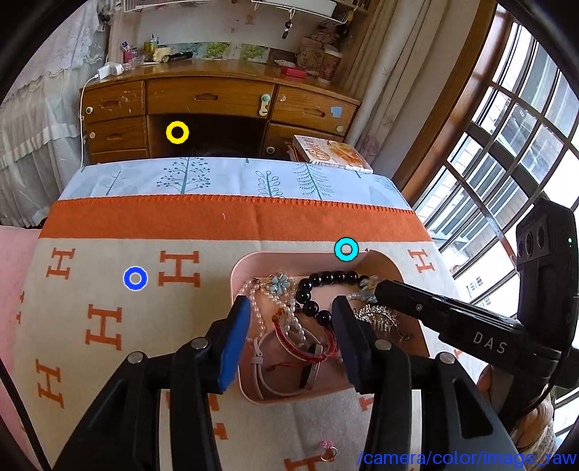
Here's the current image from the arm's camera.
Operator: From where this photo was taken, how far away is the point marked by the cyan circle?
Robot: I'd estimate 29 cm.
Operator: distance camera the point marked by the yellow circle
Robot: Its depth is about 86 cm.
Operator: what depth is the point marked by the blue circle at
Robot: 19 cm from the camera.
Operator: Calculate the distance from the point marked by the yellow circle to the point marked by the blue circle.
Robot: About 95 cm.
